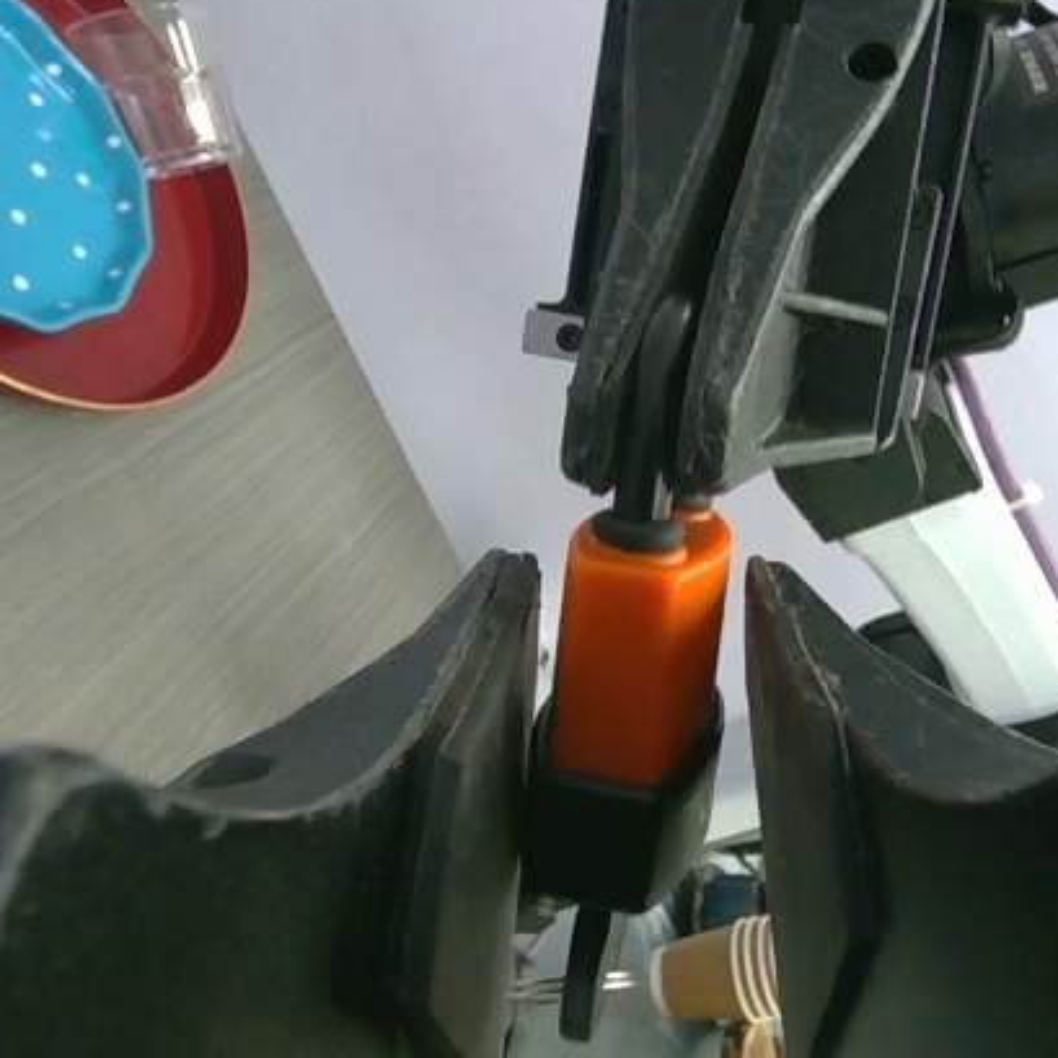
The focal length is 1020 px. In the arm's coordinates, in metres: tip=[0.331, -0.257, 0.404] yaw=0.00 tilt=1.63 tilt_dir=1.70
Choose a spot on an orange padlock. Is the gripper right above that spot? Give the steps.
Orange padlock: pixel (640, 645)
Spot straight below the gripper: left of the picture
Gap right in the picture ≈ -0.015 m, ignoring height (the point only appears right of the landing spot because of the viewpoint)
Gap up in the picture ≈ -0.026 m
Picture right, in the arm's axes = (cos(yaw), sin(yaw)) = (cos(0.00), sin(0.00)) = (1.000, 0.000)
Picture up, in the arm's axes = (-sin(yaw), cos(yaw)) = (0.000, 1.000)
Move = gap right × picture right + gap up × picture up = -0.015 × (1.000, 0.000) + (-0.026) × (0.000, 1.000) = (-0.015, -0.026) m
Target = tip + move = (0.331, -0.257) + (-0.015, -0.026) = (0.316, -0.283) m
Length of the move = √((-0.015)² + (-0.026)²) = 0.030 m
Lined up (within 0.02 m)? 0.030 ≥ 0.02, so no
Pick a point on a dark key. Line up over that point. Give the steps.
Dark key: pixel (583, 981)
Spot straight below the gripper: left of the picture
Gap right in the picture ≈ 0.024 m
Gap up in the picture ≈ -0.046 m
Picture right, in the arm's axes = (cos(yaw), sin(yaw)) = (cos(0.00), sin(0.00)) = (1.000, 0.000)
Picture up, in the arm's axes = (-sin(yaw), cos(yaw)) = (0.000, 1.000)
Move = gap right × picture right + gap up × picture up = 0.024 × (1.000, 0.000) + (-0.046) × (0.000, 1.000) = (0.024, -0.046) m
Target = tip + move = (0.331, -0.257) + (0.024, -0.046) = (0.355, -0.303) m
Length of the move = √(0.024² + (-0.046)²) = 0.052 m
Lined up before moving (within 0.02 m)? 0.052 ≥ 0.02, so no
